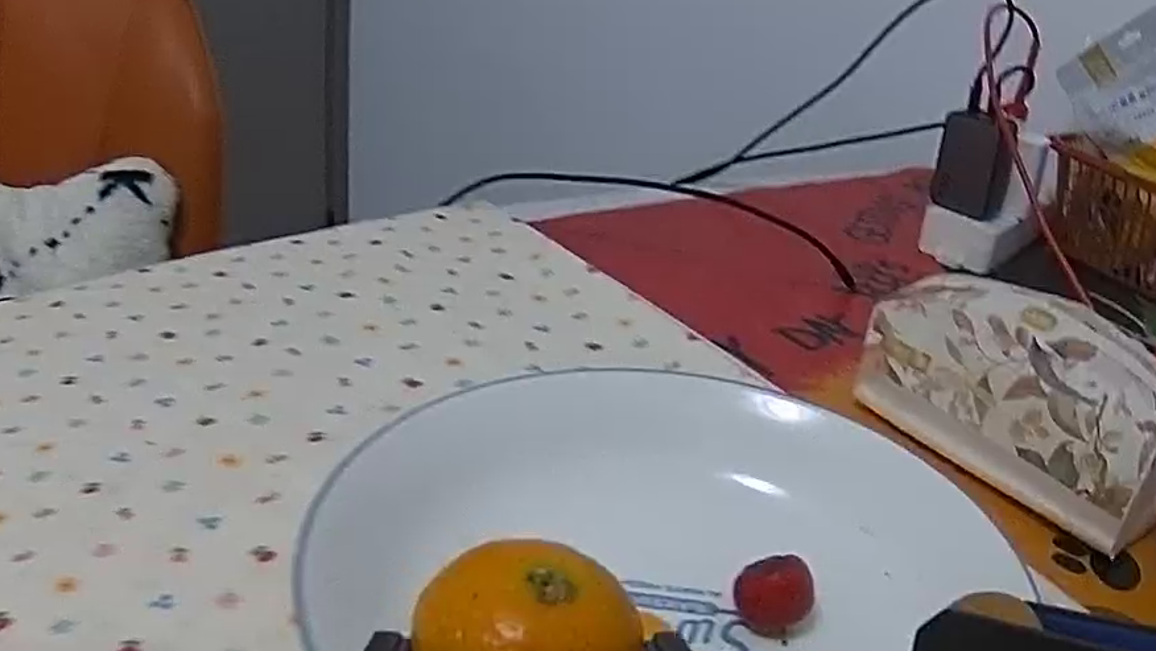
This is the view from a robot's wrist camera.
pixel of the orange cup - Orange cup not visible
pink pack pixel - Not in frame
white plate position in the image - (545, 439)
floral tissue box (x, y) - (1020, 386)
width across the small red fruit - 2.5cm
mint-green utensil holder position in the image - Not found
